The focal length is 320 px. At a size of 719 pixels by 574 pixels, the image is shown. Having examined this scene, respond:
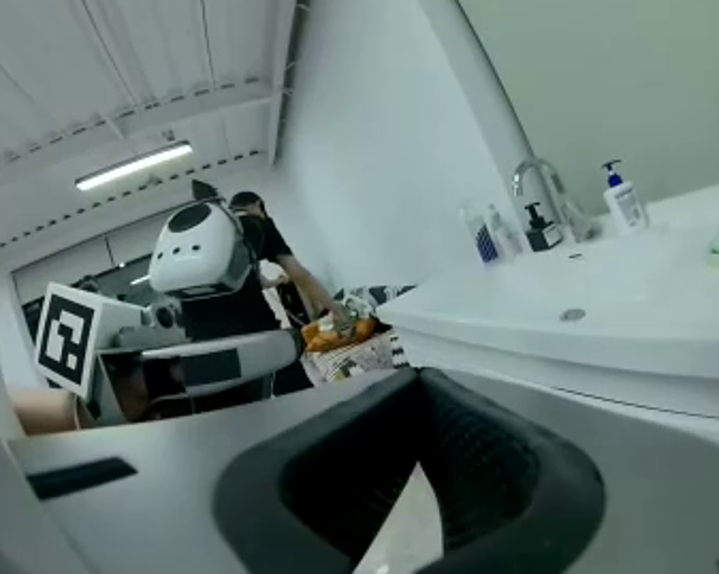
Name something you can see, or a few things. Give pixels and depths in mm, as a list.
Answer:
- vanity (645, 323): 281 mm

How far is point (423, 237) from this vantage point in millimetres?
1589

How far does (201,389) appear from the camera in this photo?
0.21 metres

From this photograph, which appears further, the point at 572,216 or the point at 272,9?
the point at 272,9

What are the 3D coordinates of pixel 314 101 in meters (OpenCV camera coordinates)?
(-0.381, -1.349, 2.171)

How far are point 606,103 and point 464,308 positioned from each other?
70.2 centimetres

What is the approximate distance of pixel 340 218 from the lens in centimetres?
276.3

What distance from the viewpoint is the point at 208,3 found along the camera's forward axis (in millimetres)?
1534

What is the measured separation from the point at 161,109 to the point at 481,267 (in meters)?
2.92

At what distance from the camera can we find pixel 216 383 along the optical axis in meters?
0.21

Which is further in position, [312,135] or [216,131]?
[216,131]

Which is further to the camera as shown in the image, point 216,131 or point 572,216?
point 216,131

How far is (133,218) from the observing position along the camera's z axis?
3.94m

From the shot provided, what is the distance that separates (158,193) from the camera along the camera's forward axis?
397.8 cm

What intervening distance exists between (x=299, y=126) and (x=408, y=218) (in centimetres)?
182.4

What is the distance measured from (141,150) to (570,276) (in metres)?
3.90

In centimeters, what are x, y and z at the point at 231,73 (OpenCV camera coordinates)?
(-117.2, -172.8, 235.5)

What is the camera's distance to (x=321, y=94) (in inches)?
79.06
